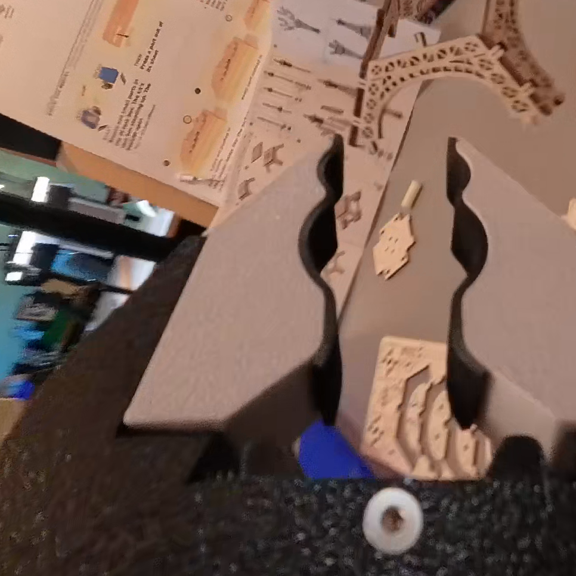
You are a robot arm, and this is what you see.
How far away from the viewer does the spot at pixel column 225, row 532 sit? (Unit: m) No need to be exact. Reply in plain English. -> Roughly 0.06 m from the viewpoint.
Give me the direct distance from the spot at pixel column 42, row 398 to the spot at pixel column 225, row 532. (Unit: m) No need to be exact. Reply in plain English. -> Approximately 0.04 m.
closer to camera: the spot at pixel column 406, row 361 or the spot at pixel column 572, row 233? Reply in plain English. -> I'd say the spot at pixel column 572, row 233.
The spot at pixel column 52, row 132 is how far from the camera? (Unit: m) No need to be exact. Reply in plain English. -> It's roughly 0.57 m from the lens.
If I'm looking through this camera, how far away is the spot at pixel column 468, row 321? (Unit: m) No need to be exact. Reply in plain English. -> Approximately 0.08 m.
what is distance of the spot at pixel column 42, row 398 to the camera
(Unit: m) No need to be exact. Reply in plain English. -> I'd estimate 0.08 m.
